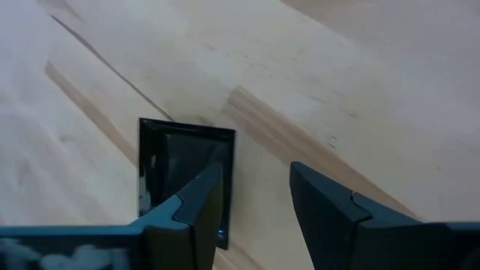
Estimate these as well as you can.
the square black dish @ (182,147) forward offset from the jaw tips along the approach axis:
31 mm
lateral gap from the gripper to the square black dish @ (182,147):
left 42 mm
